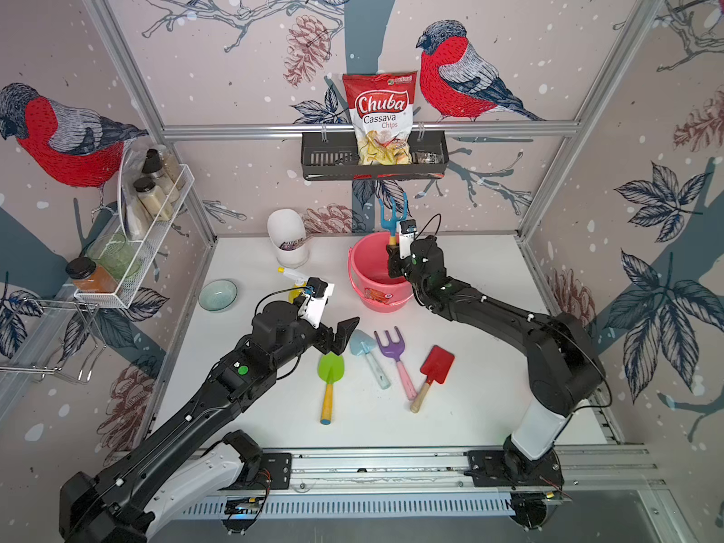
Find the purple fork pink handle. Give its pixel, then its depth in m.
(395, 349), 0.933 m
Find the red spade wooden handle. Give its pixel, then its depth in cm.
(437, 362), 91.3 cm
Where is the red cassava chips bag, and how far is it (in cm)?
(382, 117), 83.5 cm
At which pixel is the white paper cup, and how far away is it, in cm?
(285, 225), 108.1 cm
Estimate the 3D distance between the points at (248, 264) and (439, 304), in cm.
71.5
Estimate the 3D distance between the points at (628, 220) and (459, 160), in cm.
48.2
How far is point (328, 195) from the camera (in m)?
1.173
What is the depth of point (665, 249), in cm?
71.8
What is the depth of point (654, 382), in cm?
75.7
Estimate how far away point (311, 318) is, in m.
0.637
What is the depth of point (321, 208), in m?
1.206
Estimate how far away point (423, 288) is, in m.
0.698
